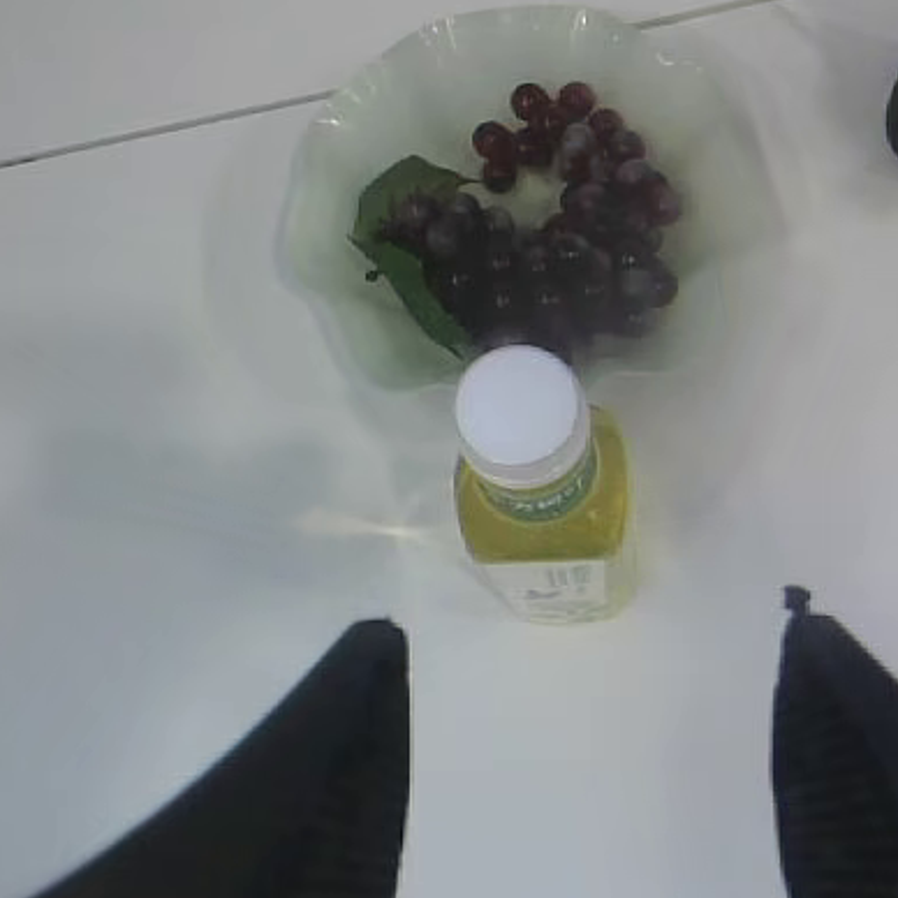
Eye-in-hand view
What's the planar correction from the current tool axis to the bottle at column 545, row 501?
Left: 1.1 cm; down: 8.5 cm
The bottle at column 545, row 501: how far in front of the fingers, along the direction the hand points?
Approximately 22.3 cm
